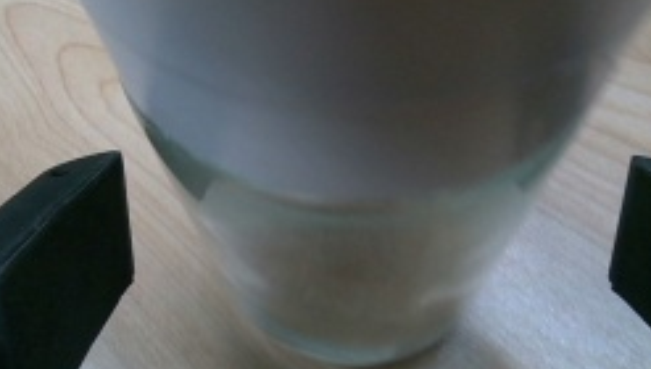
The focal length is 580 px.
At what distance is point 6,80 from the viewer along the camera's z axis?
0.148 metres

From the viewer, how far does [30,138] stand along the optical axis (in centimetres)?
14.1

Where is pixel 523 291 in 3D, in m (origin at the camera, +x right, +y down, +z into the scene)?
(0.046, 0.025, 0.135)

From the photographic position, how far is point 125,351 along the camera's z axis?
12.5 cm

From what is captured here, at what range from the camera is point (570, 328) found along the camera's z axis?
0.132 m

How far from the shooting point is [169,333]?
0.127 metres

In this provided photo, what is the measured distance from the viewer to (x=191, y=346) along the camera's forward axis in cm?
12.6

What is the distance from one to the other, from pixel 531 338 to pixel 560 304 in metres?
0.011

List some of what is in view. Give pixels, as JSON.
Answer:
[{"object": "jar", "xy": [357, 88]}]

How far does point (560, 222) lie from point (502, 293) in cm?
2.5

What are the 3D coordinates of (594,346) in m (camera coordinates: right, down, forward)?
(0.060, 0.036, 0.130)

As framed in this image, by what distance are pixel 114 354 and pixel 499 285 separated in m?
0.087

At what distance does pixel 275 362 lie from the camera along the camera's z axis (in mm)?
126

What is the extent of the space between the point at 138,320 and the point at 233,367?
2.4 cm

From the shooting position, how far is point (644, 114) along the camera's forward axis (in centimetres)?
15.9
